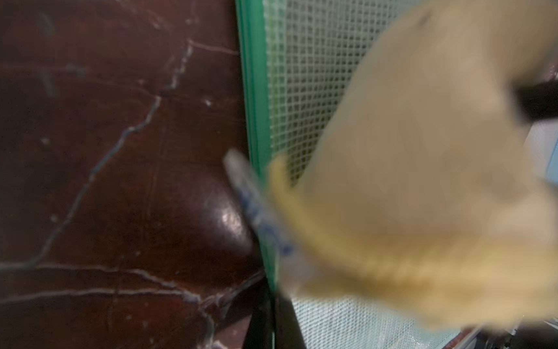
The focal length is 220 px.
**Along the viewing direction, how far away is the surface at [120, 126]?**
The camera is 2.2 inches from the surface at [120, 126].

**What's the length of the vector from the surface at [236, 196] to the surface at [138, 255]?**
About 1.3 inches, straight-line.

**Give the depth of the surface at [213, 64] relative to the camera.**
Approximately 2.5 inches.

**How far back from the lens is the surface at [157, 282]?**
Maybe 2.8 inches.

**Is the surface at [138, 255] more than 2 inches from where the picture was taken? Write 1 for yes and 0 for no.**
1

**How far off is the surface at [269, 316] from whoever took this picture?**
Approximately 3.0 inches.

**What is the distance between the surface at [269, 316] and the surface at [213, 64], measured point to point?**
Around 3.1 inches, point to point.

